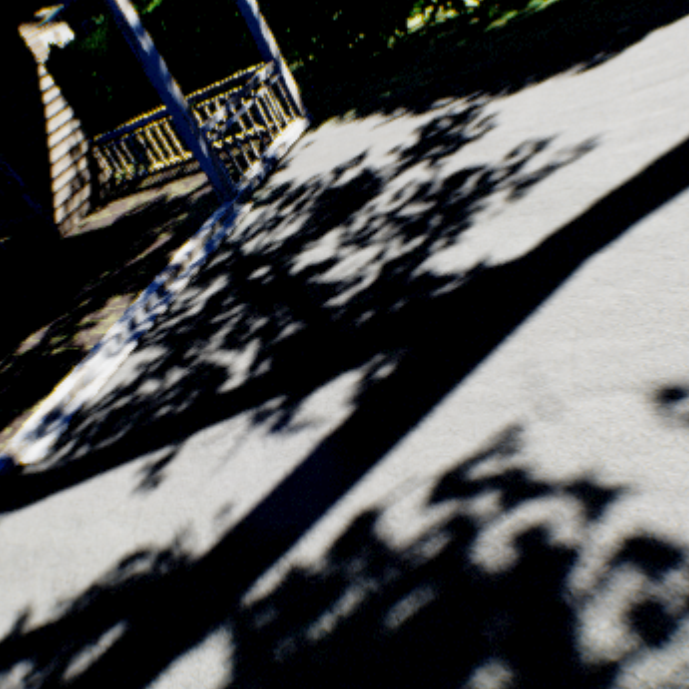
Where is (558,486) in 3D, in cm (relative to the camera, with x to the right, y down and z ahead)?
(104, 71, 346)

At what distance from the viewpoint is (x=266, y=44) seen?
9.60m

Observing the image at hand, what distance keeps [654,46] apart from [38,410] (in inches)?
290

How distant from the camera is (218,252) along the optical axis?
7.88 meters

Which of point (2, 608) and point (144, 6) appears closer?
point (2, 608)

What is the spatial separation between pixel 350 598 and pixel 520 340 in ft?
6.59

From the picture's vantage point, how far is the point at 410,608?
3239 millimetres

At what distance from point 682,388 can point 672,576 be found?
1092 millimetres

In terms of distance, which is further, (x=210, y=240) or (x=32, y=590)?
(x=210, y=240)

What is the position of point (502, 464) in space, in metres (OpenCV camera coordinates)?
(0.82, 0.64, 3.70)

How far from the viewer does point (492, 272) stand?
202 inches

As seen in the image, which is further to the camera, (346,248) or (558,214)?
(346,248)

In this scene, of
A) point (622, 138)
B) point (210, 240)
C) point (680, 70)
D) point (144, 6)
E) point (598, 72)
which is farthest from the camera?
point (144, 6)

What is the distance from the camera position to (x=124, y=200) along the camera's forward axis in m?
11.8

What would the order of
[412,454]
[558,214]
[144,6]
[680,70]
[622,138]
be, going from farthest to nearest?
[144,6]
[680,70]
[622,138]
[558,214]
[412,454]

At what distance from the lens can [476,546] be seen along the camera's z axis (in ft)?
11.1

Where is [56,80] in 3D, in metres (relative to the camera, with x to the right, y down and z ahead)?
(-9.15, -8.38, 18.79)

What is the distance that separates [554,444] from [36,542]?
12.6 ft

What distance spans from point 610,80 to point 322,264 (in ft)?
11.4

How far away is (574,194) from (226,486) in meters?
3.63

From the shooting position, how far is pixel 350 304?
562 cm

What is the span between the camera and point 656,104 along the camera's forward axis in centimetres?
610

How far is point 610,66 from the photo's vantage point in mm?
7158
